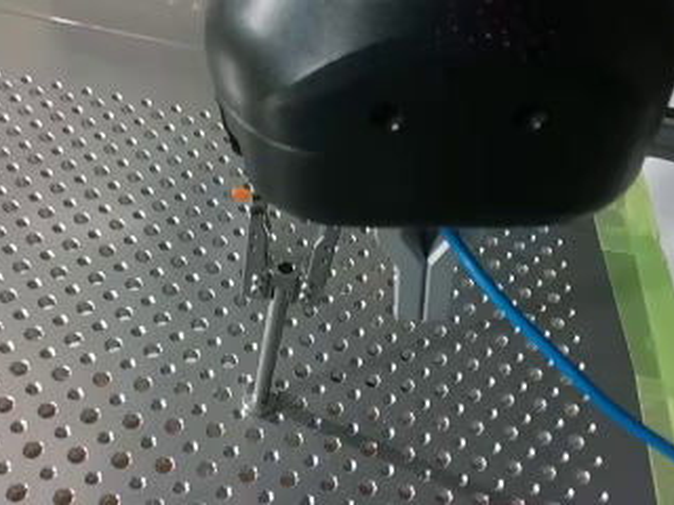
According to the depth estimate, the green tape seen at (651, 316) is 0.42 meters from the camera.
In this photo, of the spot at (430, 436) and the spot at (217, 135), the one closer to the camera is the spot at (430, 436).
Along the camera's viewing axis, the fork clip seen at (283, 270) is 0.25 meters out.
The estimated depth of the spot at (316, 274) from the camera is 0.24 meters.
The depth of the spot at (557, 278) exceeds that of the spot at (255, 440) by 0.10 meters.
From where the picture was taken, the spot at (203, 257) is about 0.39 meters away.
